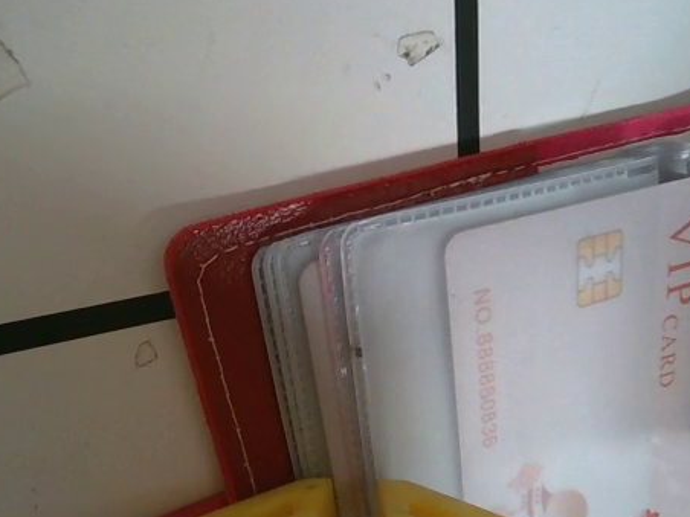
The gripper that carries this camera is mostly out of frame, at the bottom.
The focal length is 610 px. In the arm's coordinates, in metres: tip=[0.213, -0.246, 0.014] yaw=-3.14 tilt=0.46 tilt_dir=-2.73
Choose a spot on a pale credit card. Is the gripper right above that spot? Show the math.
Pale credit card: pixel (585, 307)
Going straight down, the gripper lands at: (352, 506)
Offset right in the picture ≈ 0.038 m
Offset up in the picture ≈ 0.029 m
Picture right, in the arm's axes = (cos(yaw), sin(yaw)) = (cos(-3.14), sin(-3.14)) = (-1.000, -0.002)
Picture up, in the arm's axes = (-sin(yaw), cos(yaw)) = (0.002, -1.000)
Move = offset right * picture right + offset up * picture up = 0.038 * (-1.000, -0.002) + 0.029 * (0.002, -1.000) = (-0.038, -0.029) m
New position = tip + move = (0.213, -0.246) + (-0.038, -0.029) = (0.175, -0.275) m
Length of the move = sqrt((-0.038)^2 + (-0.029)^2) = 0.048 m
Lined up (within 0.02 m)? 0.048 >= 0.02, so no
